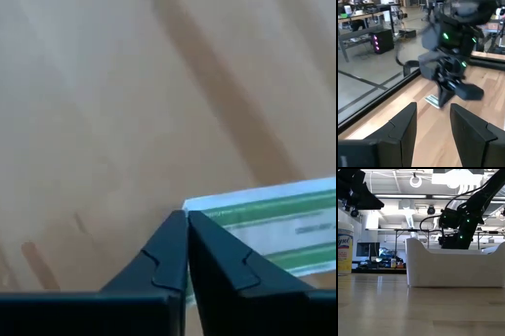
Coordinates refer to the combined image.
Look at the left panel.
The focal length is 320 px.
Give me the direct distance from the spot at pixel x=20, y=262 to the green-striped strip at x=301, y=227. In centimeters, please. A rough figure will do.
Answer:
About 11 cm.
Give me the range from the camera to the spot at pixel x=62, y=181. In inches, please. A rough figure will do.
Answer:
About 5 in.
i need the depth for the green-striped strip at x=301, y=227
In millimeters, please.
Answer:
About 122 mm.
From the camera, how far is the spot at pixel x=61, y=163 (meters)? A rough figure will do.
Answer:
About 0.12 m.
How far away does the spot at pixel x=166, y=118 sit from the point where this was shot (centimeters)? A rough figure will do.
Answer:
About 12 cm.
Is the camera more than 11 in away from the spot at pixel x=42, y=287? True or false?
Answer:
False.
